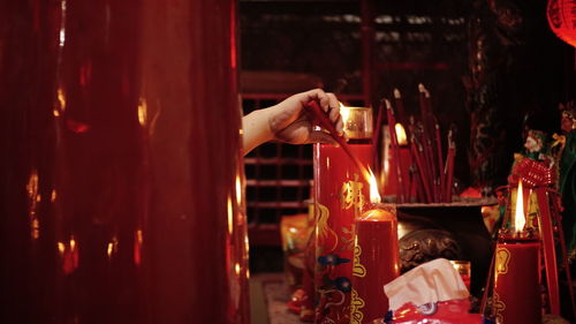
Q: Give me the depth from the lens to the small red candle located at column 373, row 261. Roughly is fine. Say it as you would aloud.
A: One hundred forty-eight centimetres.
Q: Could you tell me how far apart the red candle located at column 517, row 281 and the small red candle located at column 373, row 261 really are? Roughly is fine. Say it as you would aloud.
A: Twenty-five centimetres.
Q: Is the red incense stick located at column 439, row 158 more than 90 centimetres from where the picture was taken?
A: Yes.
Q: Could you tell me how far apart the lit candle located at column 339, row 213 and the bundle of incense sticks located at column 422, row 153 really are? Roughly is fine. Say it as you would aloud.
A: Thirty centimetres.
